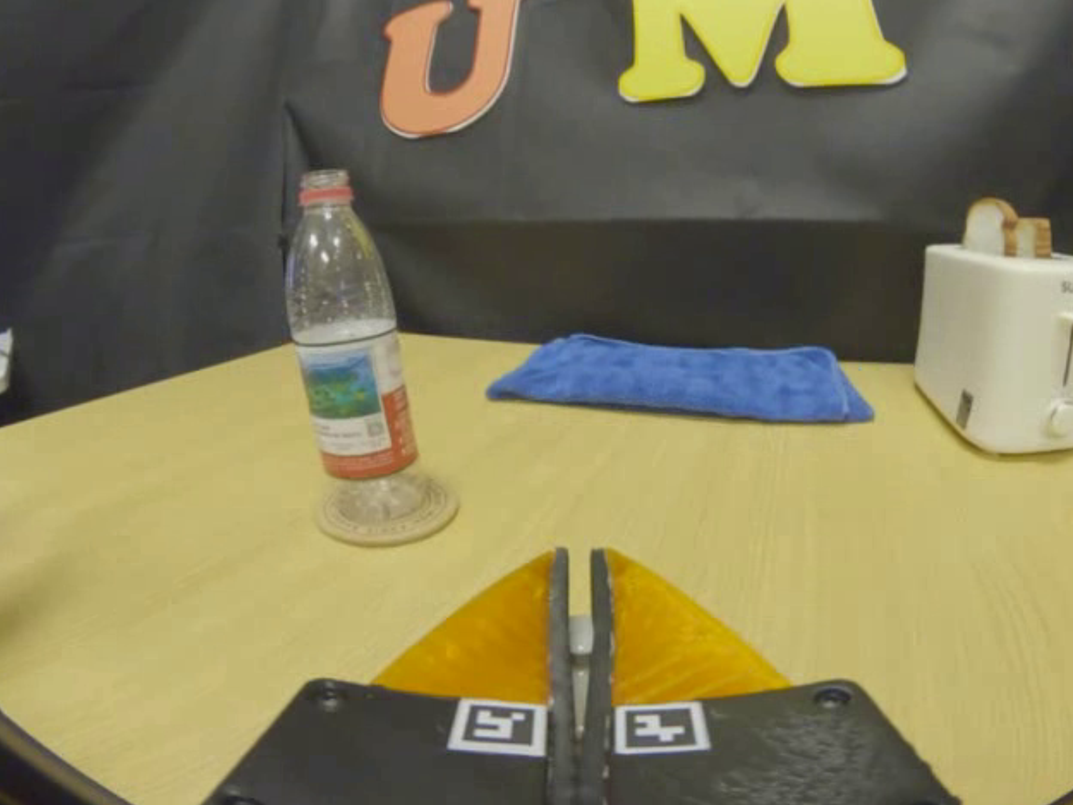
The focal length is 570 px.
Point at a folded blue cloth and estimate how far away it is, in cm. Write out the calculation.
Position in the image: (684, 380)
Opposite edges: (510, 370), (856, 388)
Span in the image = √((856 - 510)² + (388 - 370)²) = 346 px
True span ≈ 35.3 cm
Distance = focal length · true span / span in the image = 570 · 35.3 / 346 = 58.2 cm
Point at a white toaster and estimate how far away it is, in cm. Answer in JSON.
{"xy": [1018, 345], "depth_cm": 31.7}
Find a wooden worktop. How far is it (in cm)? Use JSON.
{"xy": [893, 577], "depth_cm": 23.4}
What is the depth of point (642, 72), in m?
0.67
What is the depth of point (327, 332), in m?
0.28
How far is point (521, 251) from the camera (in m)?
0.84
